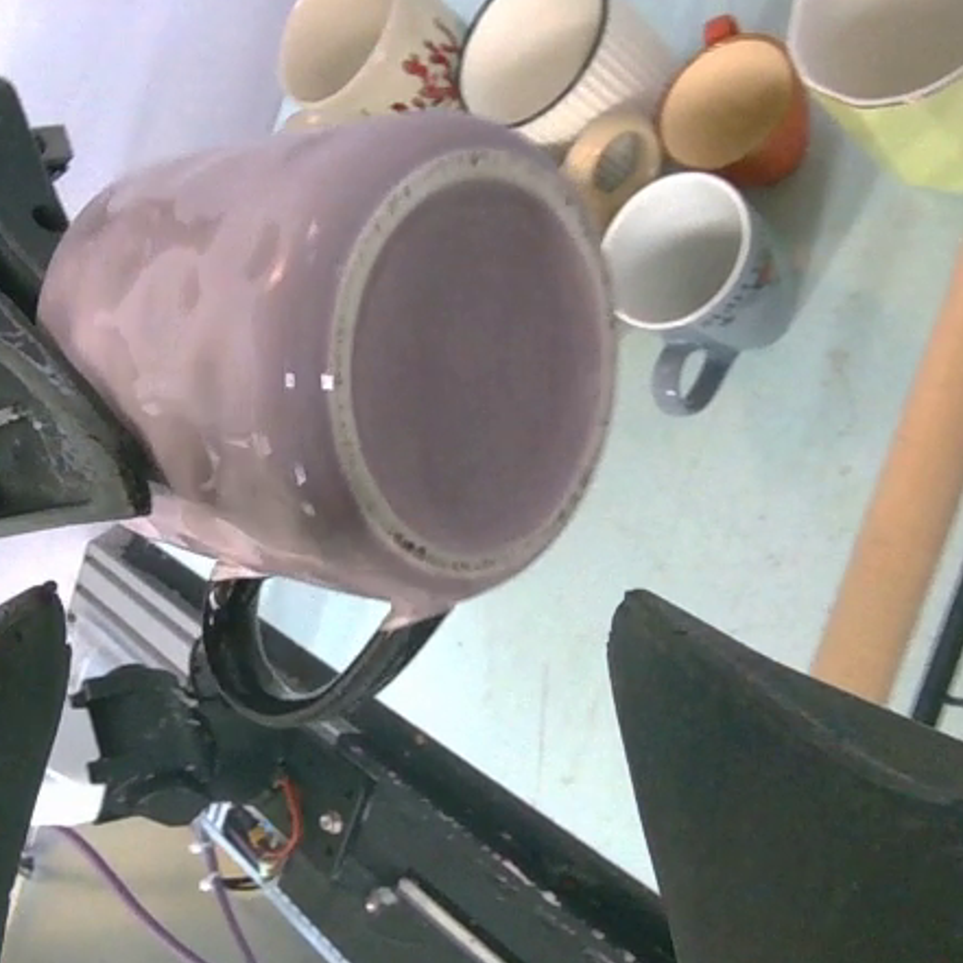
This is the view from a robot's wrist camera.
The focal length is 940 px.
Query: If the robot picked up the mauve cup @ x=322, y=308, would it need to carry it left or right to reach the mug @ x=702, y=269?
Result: right
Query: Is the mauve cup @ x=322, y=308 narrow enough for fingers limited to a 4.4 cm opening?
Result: no
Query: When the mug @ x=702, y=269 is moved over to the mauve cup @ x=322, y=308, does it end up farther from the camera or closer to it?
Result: closer
